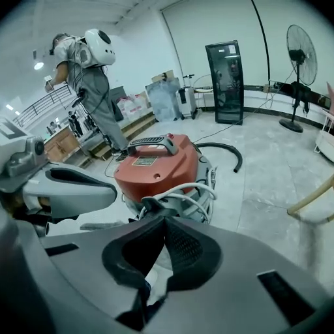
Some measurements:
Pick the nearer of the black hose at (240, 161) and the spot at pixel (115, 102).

black hose at (240, 161)

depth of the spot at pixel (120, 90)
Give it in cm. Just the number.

209

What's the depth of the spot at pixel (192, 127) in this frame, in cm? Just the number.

142

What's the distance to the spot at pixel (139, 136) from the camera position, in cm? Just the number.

173

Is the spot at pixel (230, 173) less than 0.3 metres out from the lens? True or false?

False

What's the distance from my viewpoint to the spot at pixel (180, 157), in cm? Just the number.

22

